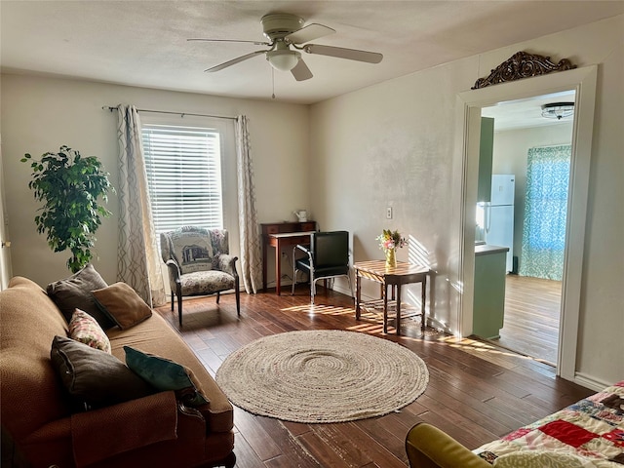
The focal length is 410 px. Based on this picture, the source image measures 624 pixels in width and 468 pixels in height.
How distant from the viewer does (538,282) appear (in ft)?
21.2

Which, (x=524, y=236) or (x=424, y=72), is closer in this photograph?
(x=424, y=72)

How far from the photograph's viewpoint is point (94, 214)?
4.10 meters

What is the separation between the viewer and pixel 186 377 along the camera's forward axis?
5.64 feet

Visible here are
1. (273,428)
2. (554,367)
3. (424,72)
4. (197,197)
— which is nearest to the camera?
(273,428)

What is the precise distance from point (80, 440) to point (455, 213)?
3363mm

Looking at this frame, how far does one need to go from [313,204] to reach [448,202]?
2524mm

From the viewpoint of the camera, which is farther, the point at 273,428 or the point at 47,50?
the point at 47,50

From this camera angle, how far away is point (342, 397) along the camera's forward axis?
9.17 feet

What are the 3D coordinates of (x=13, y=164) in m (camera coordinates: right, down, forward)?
(-3.06, -0.71, 4.19)

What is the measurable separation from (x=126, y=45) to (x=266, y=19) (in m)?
1.29

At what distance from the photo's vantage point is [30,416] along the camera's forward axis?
4.69ft

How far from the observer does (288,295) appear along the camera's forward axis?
5441 millimetres

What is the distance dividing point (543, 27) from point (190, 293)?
391 cm

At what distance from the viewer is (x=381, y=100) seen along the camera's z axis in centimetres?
463

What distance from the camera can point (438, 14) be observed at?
105 inches

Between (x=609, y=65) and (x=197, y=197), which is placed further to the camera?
(x=197, y=197)

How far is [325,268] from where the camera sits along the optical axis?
16.0 ft

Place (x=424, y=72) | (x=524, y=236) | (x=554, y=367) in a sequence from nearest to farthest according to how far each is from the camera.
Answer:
(x=554, y=367) < (x=424, y=72) < (x=524, y=236)

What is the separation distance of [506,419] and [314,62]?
3229mm

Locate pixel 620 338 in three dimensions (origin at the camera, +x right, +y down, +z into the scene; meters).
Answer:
(2.08, 0.71, 2.76)

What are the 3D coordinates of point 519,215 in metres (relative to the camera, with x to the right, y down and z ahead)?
(3.57, -0.31, 7.04)

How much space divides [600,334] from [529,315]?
6.31ft
